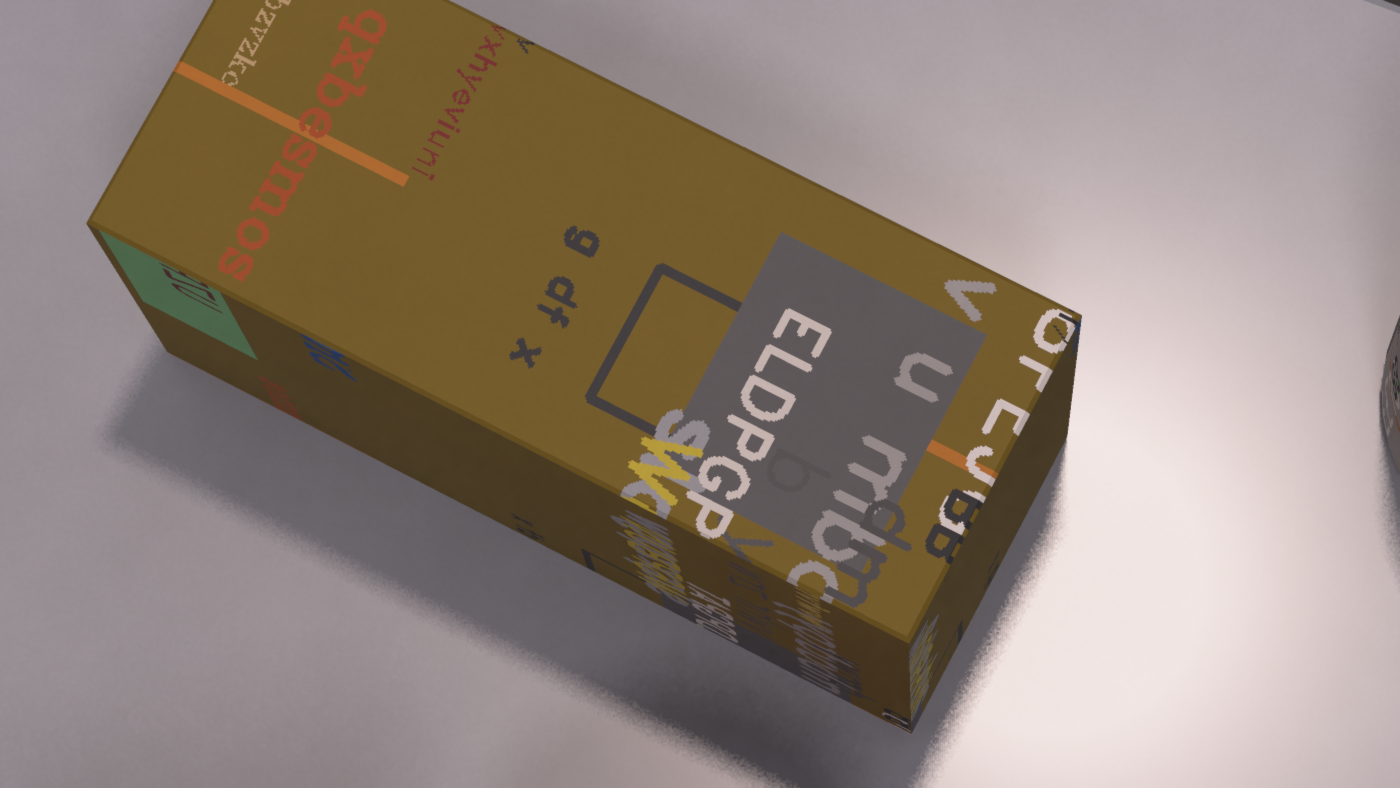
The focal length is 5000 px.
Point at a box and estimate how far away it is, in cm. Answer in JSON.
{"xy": [598, 327], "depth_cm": 83.9}
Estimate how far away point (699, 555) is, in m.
0.85
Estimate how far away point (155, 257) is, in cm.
84.6
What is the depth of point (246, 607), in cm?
92.7
